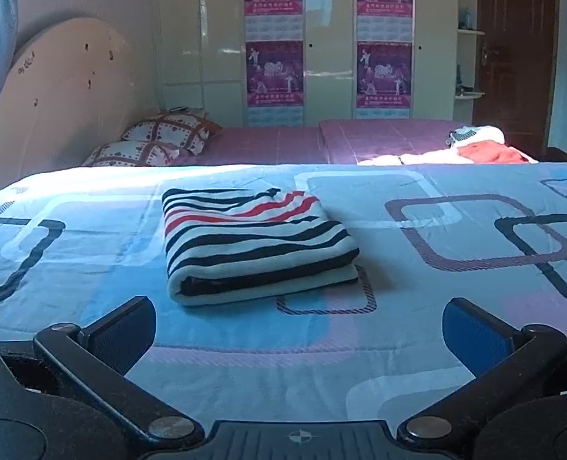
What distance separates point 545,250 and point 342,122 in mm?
1987

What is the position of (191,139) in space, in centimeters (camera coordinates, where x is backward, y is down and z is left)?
(-208.9, -43.5, 45.2)

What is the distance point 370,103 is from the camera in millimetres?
2992

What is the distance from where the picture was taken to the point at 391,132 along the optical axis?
219.4 centimetres

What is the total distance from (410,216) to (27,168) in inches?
48.02

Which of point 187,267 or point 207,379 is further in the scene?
point 187,267

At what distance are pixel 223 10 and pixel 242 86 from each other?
55.4 centimetres

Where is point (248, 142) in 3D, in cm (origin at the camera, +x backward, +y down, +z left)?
(-226.2, -45.5, 18.2)

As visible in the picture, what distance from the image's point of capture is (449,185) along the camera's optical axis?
31.61 inches

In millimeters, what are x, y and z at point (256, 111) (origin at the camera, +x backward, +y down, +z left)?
(-3003, -823, 192)

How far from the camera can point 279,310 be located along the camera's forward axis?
1.553ft

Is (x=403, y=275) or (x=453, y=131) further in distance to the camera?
(x=453, y=131)

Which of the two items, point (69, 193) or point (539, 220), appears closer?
point (539, 220)

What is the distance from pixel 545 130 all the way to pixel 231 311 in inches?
162.52

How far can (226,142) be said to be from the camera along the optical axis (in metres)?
2.265

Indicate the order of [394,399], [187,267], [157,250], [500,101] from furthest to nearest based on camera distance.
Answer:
[500,101] > [157,250] > [187,267] > [394,399]

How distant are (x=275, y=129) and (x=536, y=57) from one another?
2.634m

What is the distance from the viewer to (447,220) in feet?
2.175

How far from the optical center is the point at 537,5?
10.048 feet

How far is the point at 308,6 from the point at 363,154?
1.499 meters

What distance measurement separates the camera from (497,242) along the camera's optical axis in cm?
58.9

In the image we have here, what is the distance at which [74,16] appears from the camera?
5.309ft

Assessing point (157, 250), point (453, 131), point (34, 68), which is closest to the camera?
point (157, 250)
